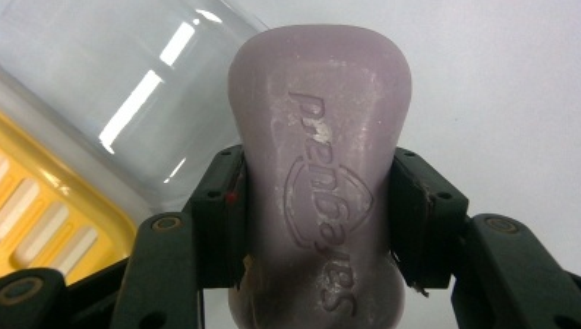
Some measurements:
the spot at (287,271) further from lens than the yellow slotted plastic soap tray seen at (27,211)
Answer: no
